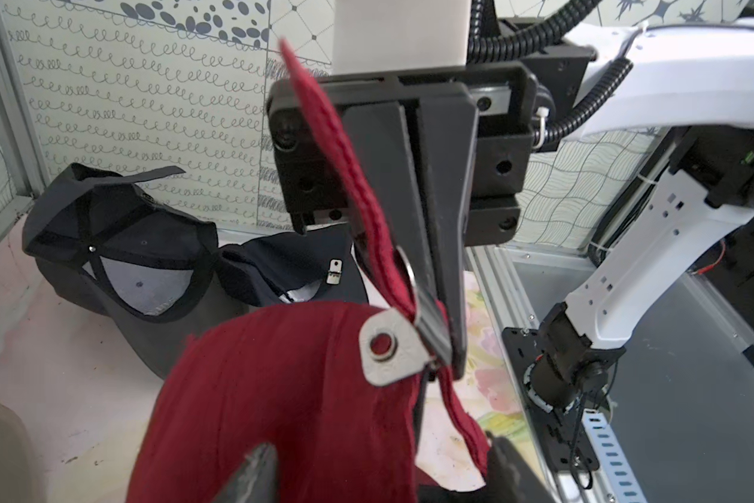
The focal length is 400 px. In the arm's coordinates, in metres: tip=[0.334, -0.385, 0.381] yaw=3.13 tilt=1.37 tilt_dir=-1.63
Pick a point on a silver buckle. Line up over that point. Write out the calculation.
Silver buckle: pixel (391, 349)
Going straight down, the gripper lands at: (383, 463)
Offset right in the image ~ -0.002 m
Offset up in the image ~ 0.016 m
Image right, in the arm's axes = (cos(yaw), sin(yaw)) = (cos(3.13), sin(3.13)) = (-1.000, 0.012)
Image up, in the arm's axes = (-sin(yaw), cos(yaw)) = (-0.012, -1.000)
Move = offset right * image right + offset up * image up = -0.002 * (-1.000, 0.012) + 0.016 * (-0.012, -1.000) = (0.002, -0.016) m
New position = tip + move = (0.334, -0.385) + (0.002, -0.016) = (0.336, -0.401) m
Length of the move = sqrt(0.002**2 + (-0.016)**2) = 0.016 m
Lined up to begin with (within 0.02 m)? 0.016 < 0.02, so yes
